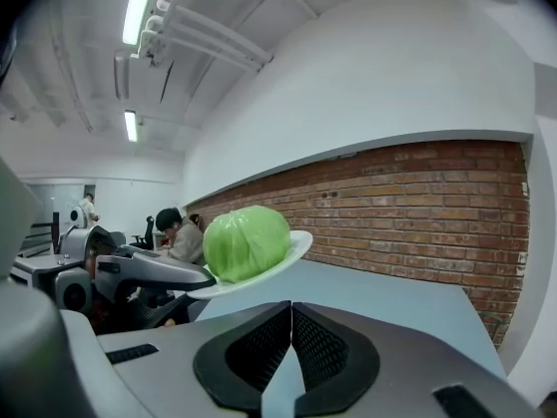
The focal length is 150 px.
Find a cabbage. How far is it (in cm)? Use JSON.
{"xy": [245, 242], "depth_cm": 10.6}
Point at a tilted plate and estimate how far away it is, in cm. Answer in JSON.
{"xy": [292, 244], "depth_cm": 14.0}
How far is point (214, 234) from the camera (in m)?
0.11
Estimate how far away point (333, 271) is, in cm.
77.1
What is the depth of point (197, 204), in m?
2.77
